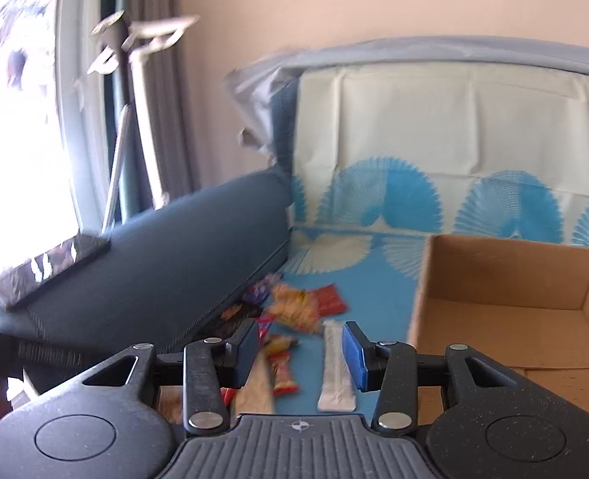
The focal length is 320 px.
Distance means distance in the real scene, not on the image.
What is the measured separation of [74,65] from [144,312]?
1.024 m

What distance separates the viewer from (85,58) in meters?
0.791

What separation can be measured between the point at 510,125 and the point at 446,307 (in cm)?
44.1

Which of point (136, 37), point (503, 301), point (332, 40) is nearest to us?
point (503, 301)

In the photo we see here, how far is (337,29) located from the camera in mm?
764

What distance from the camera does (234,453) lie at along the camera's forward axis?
47 mm

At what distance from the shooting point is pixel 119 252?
0.350 meters

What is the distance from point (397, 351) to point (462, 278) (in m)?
0.372

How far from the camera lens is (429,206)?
62.8 centimetres

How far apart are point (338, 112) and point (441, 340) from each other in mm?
533

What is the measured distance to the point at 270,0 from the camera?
79.2 centimetres

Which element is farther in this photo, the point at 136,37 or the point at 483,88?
the point at 136,37

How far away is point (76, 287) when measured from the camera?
0.281 metres

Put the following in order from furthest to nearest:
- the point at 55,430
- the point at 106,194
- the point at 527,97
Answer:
the point at 106,194 → the point at 527,97 → the point at 55,430

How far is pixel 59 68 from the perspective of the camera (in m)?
0.747

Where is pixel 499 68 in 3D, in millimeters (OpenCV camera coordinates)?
(449, -384, 527)

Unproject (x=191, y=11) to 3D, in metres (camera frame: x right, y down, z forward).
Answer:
(-0.368, -0.813, 0.886)

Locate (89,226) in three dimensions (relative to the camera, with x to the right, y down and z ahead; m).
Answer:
(-0.741, -0.055, 0.986)

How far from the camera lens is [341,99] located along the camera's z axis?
677mm

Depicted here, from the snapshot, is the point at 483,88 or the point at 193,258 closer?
the point at 193,258

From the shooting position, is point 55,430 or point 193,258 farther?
point 193,258

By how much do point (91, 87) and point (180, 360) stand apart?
1134 mm

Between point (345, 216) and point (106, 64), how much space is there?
79.2 centimetres
